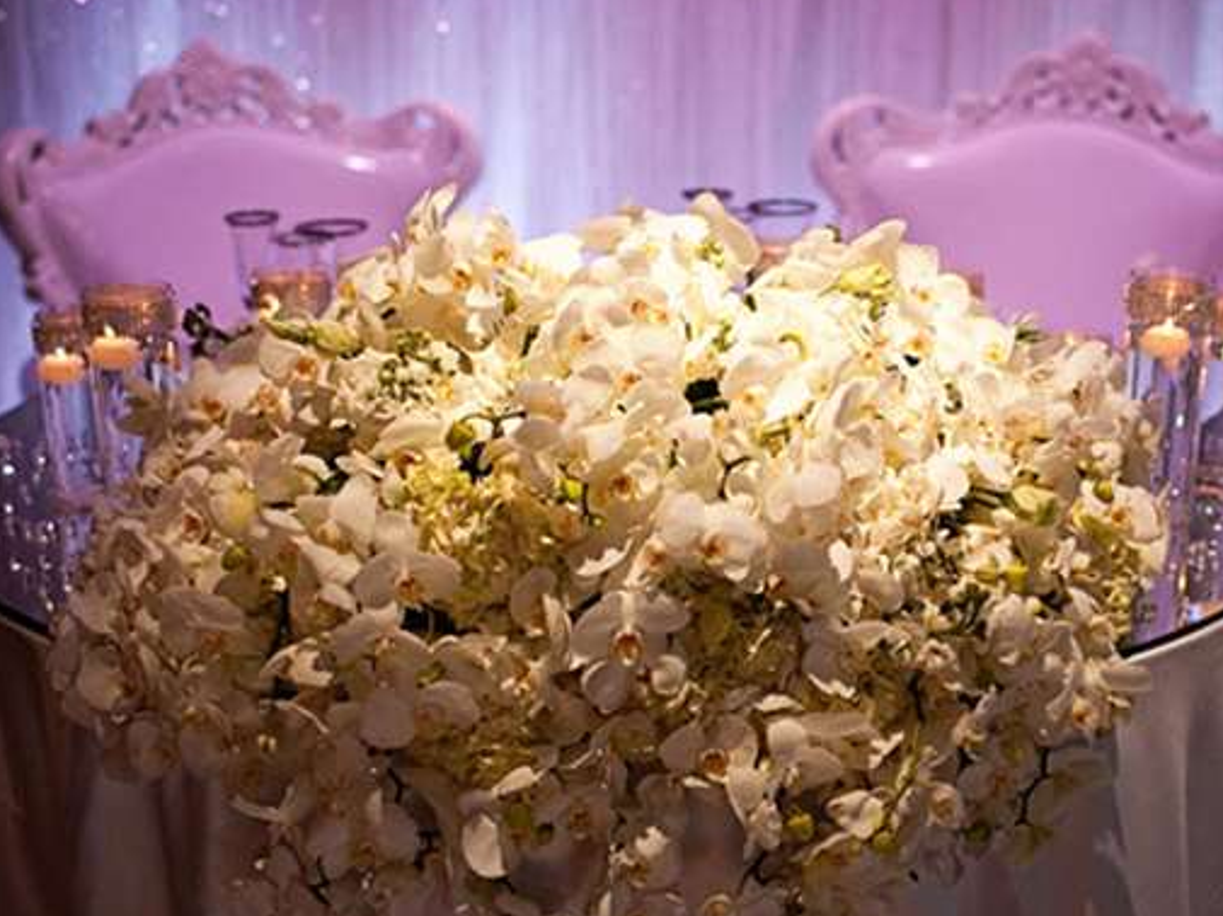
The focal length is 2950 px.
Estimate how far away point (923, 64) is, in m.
4.146
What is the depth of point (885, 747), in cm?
213.3
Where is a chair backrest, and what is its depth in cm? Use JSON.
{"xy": [209, 173], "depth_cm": 392.2}
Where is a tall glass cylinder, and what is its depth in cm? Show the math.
Position in the image: (1168, 410)
Opposite edges: (1166, 272), (1170, 619)
Size in the image = sqrt((1170 - 1166)**2 + (619 - 272)**2) = 347 px
True size ~ 34.0 cm
Distance = focal length * true size / size in the image = 2950 * 34.0 / 347 = 289.0 cm
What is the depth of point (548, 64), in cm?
417.9
